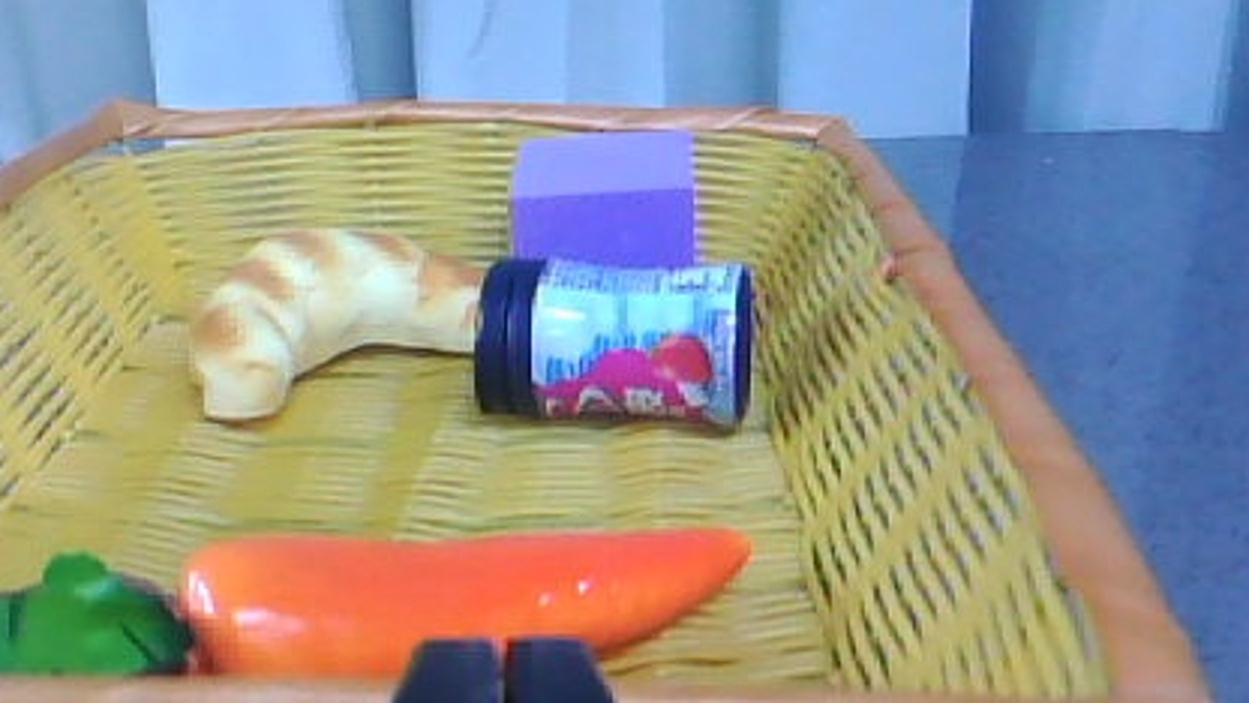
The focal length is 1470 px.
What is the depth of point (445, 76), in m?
0.714
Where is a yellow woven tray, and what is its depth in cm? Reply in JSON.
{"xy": [944, 623], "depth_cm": 28.6}
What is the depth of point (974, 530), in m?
0.291
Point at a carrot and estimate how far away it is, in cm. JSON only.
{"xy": [271, 602], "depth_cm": 27.8}
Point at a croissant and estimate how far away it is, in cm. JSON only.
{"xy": [310, 298], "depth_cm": 46.5}
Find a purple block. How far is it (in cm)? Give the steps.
Position in the image: (598, 196)
Edge pixels: (511, 198), (692, 198)
Size in pixels = 692 - 511 = 181 px
Physical size ≈ 5.6 cm
Depth = focal length × physical size / size in pixels = 1470 × 5.6 / 181 = 45.5 cm
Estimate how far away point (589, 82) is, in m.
0.715
